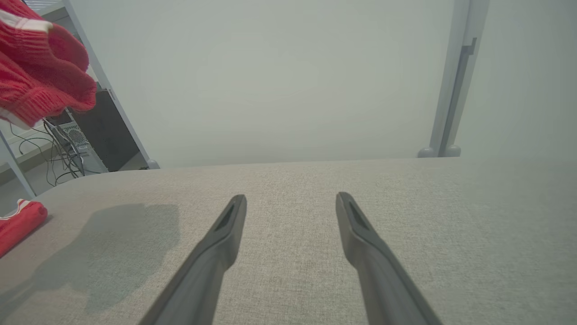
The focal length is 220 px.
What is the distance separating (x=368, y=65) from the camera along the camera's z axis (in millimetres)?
523

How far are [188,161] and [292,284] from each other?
65.8 cm

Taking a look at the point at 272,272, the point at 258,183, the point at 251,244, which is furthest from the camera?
the point at 258,183

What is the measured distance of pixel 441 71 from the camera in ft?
1.655

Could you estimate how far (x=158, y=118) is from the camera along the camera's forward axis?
2.230 ft

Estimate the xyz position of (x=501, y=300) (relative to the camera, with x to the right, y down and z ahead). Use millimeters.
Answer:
(167, 109, 165)

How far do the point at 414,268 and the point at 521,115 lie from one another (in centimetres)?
58.9

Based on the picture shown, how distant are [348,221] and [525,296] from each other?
0.199 metres

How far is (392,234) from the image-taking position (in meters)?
0.231

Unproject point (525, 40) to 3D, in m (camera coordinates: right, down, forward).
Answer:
(0.499, -0.254, 0.436)

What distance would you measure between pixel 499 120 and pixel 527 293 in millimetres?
531

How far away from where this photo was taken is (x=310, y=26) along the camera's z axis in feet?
1.635

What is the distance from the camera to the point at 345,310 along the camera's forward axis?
174 mm

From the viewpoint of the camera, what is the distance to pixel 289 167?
0.388 meters

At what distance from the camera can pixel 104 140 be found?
1.099m

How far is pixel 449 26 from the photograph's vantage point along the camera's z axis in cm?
46.0

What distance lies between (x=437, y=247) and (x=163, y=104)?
719mm

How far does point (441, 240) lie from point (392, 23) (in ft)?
1.508

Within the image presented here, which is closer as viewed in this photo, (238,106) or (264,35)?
(264,35)

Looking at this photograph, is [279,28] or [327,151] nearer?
[279,28]

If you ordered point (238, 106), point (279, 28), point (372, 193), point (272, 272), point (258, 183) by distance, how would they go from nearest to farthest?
point (272, 272)
point (372, 193)
point (258, 183)
point (279, 28)
point (238, 106)

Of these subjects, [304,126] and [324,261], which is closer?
[324,261]

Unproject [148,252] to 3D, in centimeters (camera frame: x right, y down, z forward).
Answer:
(-15.9, 10.3, 25.1)
